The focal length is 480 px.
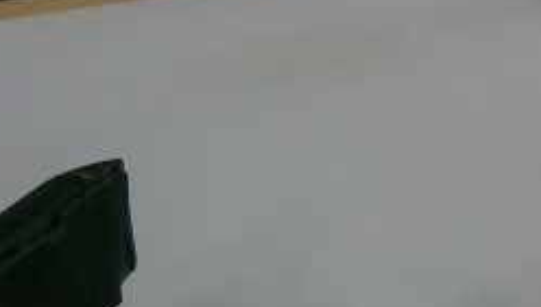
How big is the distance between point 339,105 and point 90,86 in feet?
0.492

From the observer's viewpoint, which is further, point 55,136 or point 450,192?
point 55,136

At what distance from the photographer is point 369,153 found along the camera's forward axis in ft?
0.793

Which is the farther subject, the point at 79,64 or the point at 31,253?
the point at 79,64

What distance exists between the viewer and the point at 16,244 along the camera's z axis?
6.4 cm

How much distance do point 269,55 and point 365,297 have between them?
19.3 cm

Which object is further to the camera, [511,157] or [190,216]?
[511,157]

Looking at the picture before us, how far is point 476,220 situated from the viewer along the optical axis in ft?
0.667

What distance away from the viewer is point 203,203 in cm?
21.9

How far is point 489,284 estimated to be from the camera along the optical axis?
17.8 centimetres

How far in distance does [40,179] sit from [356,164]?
15.1 cm

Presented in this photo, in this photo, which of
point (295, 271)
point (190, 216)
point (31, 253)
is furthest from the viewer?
point (190, 216)

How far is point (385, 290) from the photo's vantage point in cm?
17.9

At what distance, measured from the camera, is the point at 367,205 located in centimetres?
21.3

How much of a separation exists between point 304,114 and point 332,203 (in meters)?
0.071

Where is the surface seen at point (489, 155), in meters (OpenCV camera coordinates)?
(0.114, 0.001, 0.237)

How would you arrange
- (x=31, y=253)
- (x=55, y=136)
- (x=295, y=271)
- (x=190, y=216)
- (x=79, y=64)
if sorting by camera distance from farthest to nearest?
(x=79, y=64) → (x=55, y=136) → (x=190, y=216) → (x=295, y=271) → (x=31, y=253)

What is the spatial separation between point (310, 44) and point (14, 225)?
0.286m

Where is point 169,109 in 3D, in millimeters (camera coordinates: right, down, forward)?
(-56, -24, 276)

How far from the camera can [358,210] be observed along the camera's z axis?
0.212m

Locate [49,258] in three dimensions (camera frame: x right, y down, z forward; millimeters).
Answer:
(-30, 14, 67)

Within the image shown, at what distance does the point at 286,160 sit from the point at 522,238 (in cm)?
11.5

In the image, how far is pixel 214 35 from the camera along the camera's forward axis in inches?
13.66
